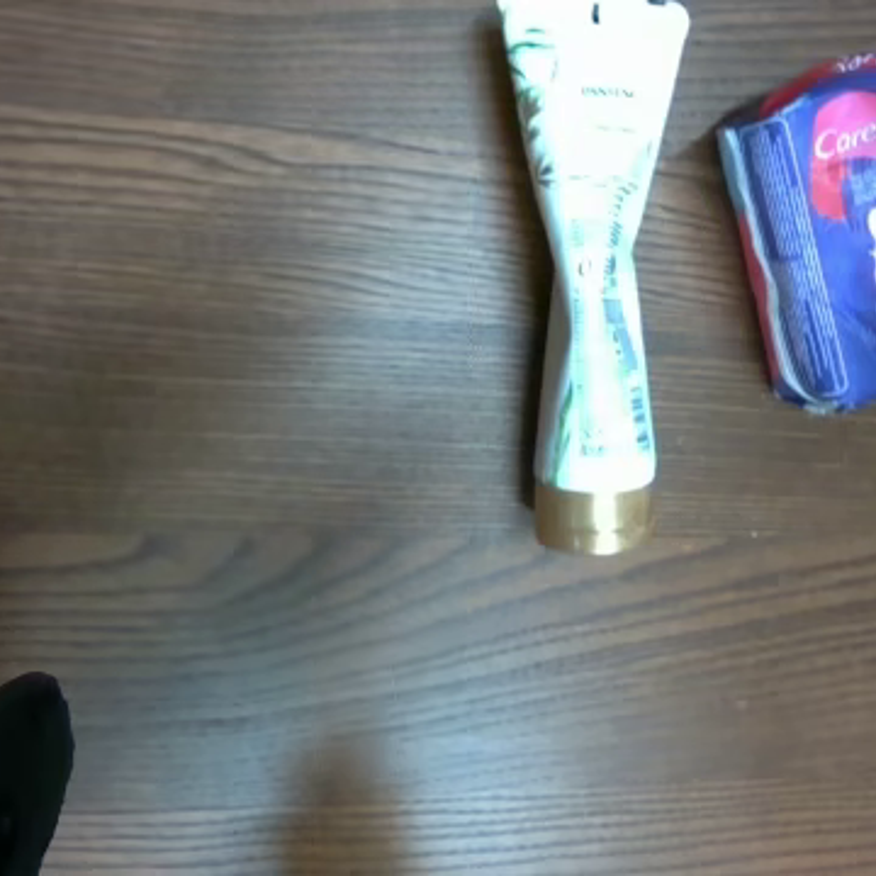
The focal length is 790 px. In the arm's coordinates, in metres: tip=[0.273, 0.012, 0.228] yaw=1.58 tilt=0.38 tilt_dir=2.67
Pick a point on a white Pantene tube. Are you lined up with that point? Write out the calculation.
White Pantene tube: pixel (594, 49)
Going straight down, the gripper lands at: (365, 452)
Gap right in the image ~ 0.081 m
Gap up in the image ~ 0.150 m
Image right, in the arm's axes = (cos(yaw), sin(yaw)) = (cos(1.58), sin(1.58)) = (-0.009, 1.000)
Image up, in the arm's axes = (-sin(yaw), cos(yaw)) = (-1.000, -0.009)
Move = gap right * image right + gap up * image up = 0.081 * (-0.009, 1.000) + 0.150 * (-1.000, -0.009) = (-0.151, 0.080) m
Target = tip + move = (0.273, 0.012) + (-0.151, 0.080) = (0.122, 0.092) m
Distance to move = sqrt((-0.151)**2 + 0.080**2) = 0.171 m
Lined up (within 0.02 m)? 0.171 >= 0.02, so no
